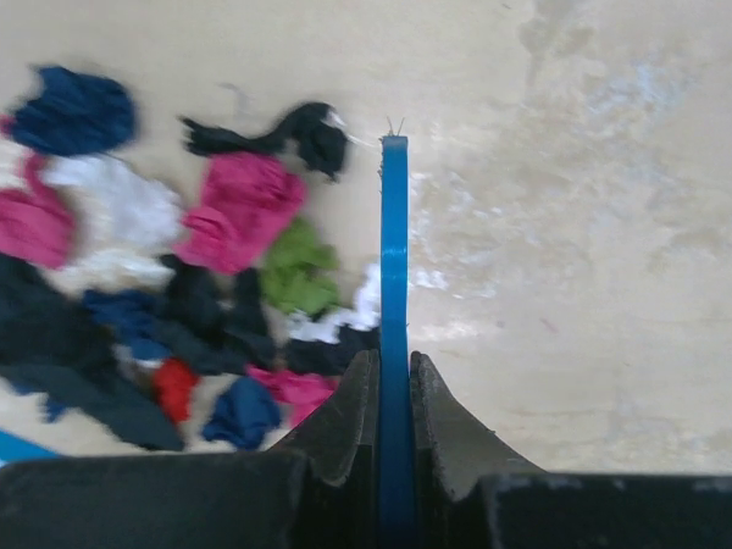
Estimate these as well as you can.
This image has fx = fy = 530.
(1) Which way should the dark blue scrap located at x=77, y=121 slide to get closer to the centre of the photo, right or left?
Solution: right
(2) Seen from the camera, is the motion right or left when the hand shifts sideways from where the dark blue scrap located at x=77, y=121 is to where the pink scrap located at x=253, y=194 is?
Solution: right
